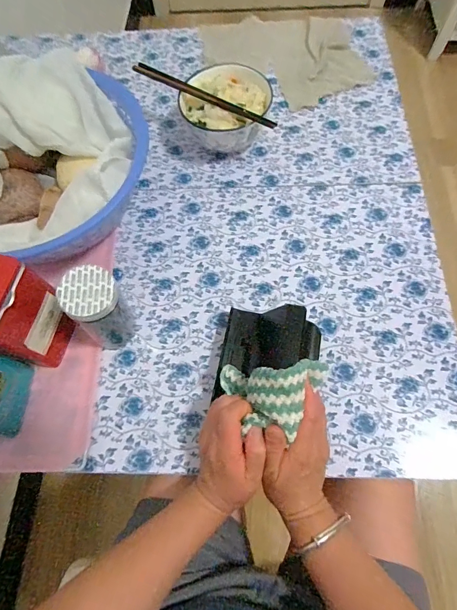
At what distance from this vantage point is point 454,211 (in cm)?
111.4

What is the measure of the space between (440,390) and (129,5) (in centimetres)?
204.1

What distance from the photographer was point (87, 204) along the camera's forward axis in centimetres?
43.7

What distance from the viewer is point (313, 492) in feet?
1.103

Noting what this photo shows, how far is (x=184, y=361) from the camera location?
0.442m

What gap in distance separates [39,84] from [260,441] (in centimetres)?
51.0

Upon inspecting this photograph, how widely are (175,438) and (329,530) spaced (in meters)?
0.184

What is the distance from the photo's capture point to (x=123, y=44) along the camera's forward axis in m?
0.680

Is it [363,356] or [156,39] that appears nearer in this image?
[363,356]

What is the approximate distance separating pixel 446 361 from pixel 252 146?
419 millimetres

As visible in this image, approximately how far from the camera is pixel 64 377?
1.427 feet

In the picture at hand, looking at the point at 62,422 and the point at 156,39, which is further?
the point at 156,39

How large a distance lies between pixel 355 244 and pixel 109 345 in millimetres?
358

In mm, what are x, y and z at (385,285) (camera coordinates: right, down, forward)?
(209, -26, 470)

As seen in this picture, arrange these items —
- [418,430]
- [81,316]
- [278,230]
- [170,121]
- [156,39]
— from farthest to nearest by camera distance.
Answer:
1. [156,39]
2. [170,121]
3. [278,230]
4. [418,430]
5. [81,316]

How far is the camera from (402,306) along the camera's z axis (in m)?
0.456

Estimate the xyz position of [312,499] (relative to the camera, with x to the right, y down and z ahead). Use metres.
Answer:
(0.081, 0.186, 0.338)

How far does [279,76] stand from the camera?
620 millimetres

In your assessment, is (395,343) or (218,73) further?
(218,73)

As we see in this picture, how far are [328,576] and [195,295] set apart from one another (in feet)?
1.072

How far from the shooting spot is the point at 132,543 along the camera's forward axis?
325 mm

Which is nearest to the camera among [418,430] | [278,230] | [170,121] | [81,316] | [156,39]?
[81,316]

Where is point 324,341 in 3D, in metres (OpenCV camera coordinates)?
(0.120, 0.045, 0.441)
